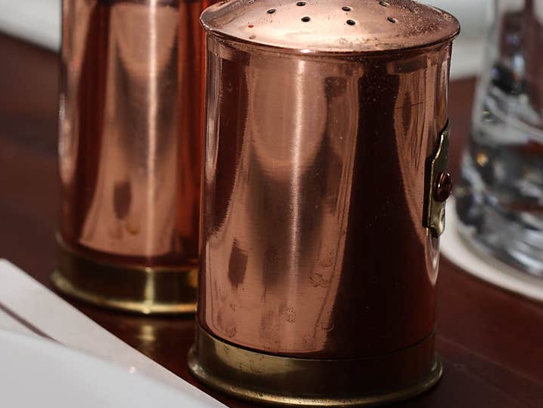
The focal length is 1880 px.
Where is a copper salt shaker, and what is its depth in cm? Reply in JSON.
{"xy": [321, 194], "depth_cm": 34.8}
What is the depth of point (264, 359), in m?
0.361
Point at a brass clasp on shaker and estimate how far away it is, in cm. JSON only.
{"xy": [437, 185], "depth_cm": 35.9}
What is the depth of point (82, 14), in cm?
39.5
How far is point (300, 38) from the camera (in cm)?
33.9
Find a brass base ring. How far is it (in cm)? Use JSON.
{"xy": [315, 374], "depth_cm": 35.9}
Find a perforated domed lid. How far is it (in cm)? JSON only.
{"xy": [329, 19], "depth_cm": 34.2}
